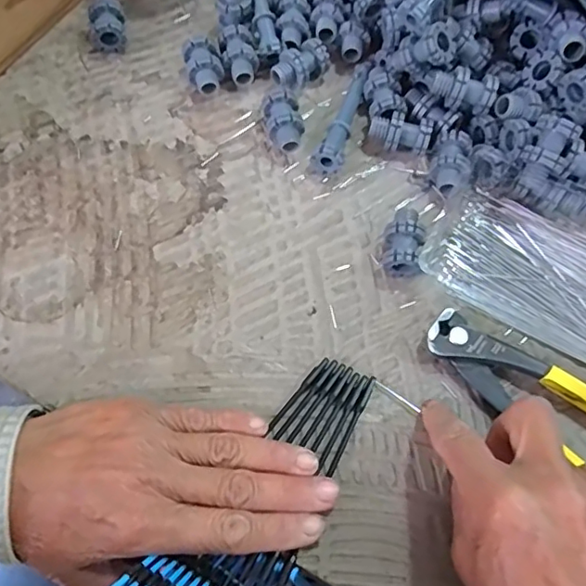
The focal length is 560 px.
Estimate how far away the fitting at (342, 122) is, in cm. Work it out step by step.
Opposite edges: (370, 63), (315, 173)
Actual span ~ 7.9 cm
Span in pixels = sqrt((370 - 315)**2 + (173 - 63)**2) = 123 px
Depth = focal length * actual span / span in pixels = 560 * 7.9 / 123 = 36.0 cm
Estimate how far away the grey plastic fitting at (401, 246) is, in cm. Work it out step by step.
Opposite edges: (407, 207), (397, 276)
Actual span ~ 4.1 cm
Span in pixels = sqrt((407 - 397)**2 + (276 - 207)**2) = 70 px
Depth = focal length * actual span / span in pixels = 560 * 4.1 / 70 = 32.8 cm
